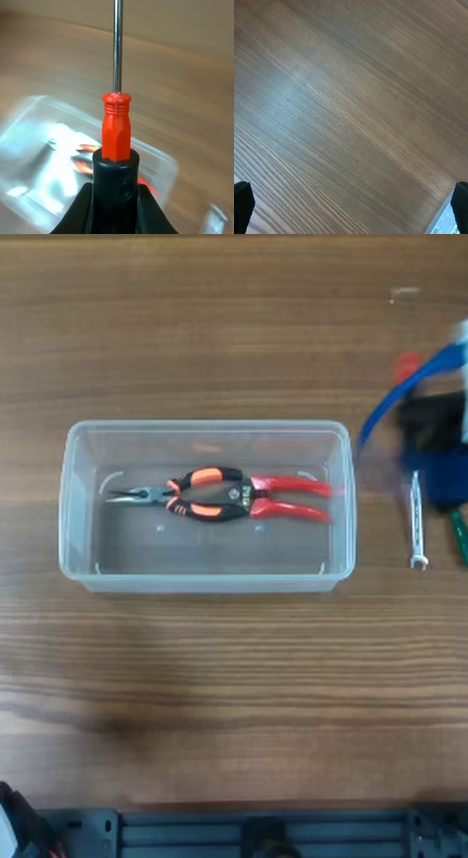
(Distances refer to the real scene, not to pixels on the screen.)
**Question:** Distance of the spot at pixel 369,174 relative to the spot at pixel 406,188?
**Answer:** 7.4 cm.

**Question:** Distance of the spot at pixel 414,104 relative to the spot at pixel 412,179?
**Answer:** 14.2 cm.

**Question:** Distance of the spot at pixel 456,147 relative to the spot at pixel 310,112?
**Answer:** 28.8 cm.

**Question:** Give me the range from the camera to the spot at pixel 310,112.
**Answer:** 38.6 cm.

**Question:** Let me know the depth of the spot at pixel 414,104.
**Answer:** 41.2 cm.

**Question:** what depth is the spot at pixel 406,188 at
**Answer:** 38.0 cm.

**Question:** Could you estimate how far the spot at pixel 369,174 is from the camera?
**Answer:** 37.7 cm.

